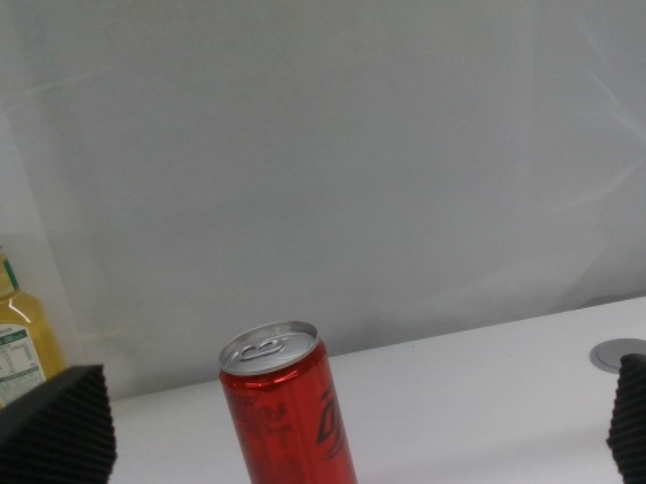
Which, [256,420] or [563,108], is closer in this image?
[256,420]

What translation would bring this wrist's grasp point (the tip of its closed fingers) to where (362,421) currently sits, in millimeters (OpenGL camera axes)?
(23, -115, -380)

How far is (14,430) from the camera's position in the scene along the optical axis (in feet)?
0.30

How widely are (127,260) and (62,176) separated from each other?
0.319 ft

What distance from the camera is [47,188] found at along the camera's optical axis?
0.58 m

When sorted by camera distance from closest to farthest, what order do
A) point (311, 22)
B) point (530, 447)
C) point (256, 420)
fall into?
point (256, 420)
point (530, 447)
point (311, 22)

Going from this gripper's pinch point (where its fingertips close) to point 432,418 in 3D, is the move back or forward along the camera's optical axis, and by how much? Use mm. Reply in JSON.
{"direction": "forward", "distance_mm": 363}

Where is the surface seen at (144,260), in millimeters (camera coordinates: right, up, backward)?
(-175, -18, -602)

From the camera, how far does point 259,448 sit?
306 millimetres

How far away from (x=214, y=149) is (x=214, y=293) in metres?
0.15

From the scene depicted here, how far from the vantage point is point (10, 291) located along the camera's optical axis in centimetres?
55.6

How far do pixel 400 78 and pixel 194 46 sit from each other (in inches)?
7.38

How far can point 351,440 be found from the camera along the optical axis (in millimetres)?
476

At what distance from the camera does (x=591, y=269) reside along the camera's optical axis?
63.0 cm

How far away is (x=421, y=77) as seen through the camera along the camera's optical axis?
560 mm

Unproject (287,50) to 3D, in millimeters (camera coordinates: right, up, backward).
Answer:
(-32, 172, -549)

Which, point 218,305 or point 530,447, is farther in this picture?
point 218,305

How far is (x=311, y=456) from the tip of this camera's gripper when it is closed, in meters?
0.20

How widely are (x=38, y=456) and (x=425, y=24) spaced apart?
0.53 meters

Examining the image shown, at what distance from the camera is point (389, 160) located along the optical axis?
58.2 cm

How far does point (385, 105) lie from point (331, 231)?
132 millimetres

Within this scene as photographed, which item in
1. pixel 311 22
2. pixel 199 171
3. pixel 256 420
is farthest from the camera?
pixel 199 171

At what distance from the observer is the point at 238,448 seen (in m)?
0.50

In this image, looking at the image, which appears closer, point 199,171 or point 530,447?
point 530,447

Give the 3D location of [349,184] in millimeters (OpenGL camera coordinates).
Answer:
(25, 55, -588)

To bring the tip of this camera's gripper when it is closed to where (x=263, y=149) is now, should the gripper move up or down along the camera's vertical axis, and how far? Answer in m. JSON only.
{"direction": "up", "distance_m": 0.120}

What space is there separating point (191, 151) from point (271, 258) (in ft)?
0.42
